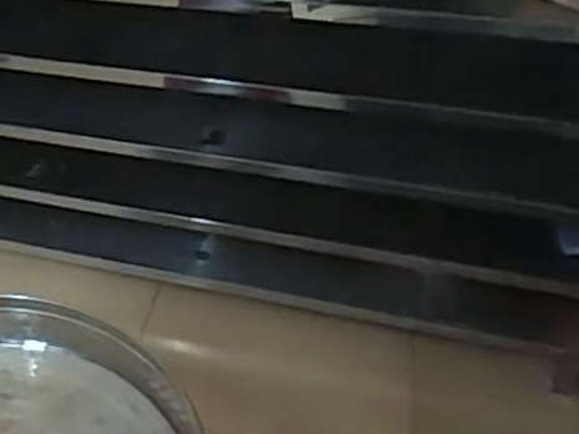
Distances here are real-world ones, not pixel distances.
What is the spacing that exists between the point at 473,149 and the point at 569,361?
50.6cm

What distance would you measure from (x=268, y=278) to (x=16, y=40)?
806 millimetres

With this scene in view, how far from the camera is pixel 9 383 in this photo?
938mm

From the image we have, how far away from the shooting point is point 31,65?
1.59 meters

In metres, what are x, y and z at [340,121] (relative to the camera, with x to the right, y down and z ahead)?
(0.087, -0.184, 1.565)

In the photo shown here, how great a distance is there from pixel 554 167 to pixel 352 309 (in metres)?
0.56

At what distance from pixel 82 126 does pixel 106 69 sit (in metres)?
0.17

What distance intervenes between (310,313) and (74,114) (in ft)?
2.39

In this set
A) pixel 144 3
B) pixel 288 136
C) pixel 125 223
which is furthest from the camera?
pixel 125 223

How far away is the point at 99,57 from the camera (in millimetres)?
1541

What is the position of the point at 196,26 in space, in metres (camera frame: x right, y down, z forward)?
(-0.179, -0.363, 1.470)

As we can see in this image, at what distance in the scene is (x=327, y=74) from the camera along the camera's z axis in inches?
59.20

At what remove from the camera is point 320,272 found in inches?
72.16

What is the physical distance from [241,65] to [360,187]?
1.138 ft

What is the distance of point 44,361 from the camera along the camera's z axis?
994 millimetres

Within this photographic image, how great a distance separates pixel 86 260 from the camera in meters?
1.91

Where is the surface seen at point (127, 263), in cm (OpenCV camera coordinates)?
(-40.4, 11.8, 189.6)

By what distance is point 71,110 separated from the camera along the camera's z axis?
1.64m

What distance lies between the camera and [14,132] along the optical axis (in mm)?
1708

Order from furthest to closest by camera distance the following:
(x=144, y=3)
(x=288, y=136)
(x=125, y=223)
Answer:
1. (x=125, y=223)
2. (x=288, y=136)
3. (x=144, y=3)

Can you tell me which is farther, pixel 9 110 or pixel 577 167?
pixel 9 110

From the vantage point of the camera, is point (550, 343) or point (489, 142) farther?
point (550, 343)
